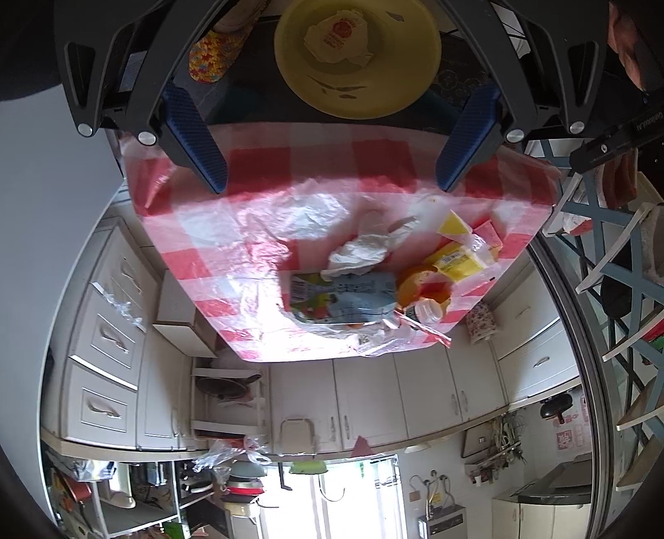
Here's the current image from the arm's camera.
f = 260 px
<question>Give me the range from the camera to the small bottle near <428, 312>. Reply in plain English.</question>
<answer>Its depth is about 361 mm.</answer>
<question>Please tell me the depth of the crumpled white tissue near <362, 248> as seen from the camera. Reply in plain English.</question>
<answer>About 236 mm from the camera.</answer>
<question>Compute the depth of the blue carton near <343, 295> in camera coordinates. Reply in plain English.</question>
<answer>It's about 288 mm away.</answer>
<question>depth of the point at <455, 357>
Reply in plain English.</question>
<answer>About 1422 mm from the camera.</answer>
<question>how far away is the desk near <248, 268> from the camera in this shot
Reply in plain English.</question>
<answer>It's roughly 286 mm from the lens.</answer>
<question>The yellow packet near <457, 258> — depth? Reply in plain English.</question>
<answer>Its depth is about 300 mm.</answer>
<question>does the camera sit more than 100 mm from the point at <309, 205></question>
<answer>Yes</answer>
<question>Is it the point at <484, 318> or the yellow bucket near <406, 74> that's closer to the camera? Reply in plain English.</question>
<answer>The yellow bucket near <406, 74> is closer to the camera.</answer>
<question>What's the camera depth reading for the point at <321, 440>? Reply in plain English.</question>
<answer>1094 mm, roughly.</answer>
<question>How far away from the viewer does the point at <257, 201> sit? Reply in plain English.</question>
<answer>Around 207 mm.</answer>
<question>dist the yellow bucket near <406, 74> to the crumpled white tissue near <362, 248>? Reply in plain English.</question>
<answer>That's roughly 300 mm.</answer>
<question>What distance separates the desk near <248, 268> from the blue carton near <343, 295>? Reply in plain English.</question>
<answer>roughly 115 mm</answer>
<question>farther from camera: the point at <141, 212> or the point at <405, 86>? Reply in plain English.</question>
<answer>That's the point at <405, 86>.</answer>
